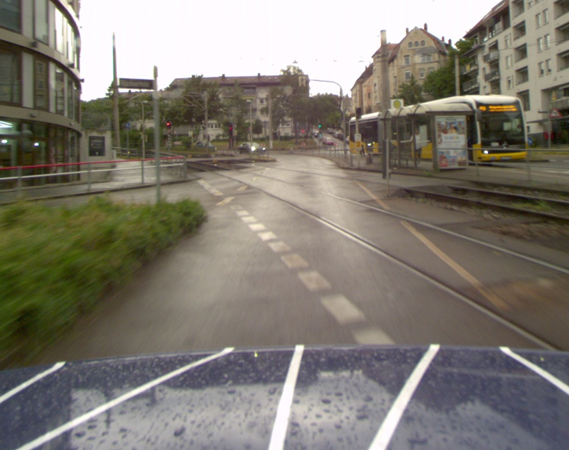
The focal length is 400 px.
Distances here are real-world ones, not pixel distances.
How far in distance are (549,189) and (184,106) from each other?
56514 millimetres

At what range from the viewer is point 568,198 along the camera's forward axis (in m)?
9.29

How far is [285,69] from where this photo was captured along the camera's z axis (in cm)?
6859

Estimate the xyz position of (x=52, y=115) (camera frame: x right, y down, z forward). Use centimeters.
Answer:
(-1024, -491, 1754)

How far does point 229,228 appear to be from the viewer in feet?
25.7

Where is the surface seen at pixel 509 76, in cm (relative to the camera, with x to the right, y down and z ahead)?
(2965, -1929, 4830)

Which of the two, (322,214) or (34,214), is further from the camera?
(322,214)

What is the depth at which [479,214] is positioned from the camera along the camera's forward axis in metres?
8.78

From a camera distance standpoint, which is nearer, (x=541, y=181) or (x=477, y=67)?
(x=541, y=181)

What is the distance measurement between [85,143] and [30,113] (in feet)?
30.2

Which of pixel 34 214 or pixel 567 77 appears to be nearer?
pixel 34 214

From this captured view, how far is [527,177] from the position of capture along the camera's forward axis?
43.3 feet

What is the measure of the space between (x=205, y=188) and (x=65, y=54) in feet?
32.0

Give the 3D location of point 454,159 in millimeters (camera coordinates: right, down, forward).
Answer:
(6500, -2511, 14724)

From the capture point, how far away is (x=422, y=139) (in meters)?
17.3

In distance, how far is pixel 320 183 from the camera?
15.1 metres

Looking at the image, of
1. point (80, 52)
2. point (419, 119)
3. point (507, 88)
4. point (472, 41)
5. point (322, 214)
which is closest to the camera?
point (322, 214)

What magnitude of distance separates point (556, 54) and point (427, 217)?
43168 millimetres

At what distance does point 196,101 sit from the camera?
49.7 metres

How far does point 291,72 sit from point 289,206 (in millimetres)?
65468

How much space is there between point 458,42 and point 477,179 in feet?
228

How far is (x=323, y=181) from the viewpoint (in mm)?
15915

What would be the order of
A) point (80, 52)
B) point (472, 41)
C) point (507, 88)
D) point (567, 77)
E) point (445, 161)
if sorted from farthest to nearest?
point (472, 41) → point (507, 88) → point (567, 77) → point (80, 52) → point (445, 161)
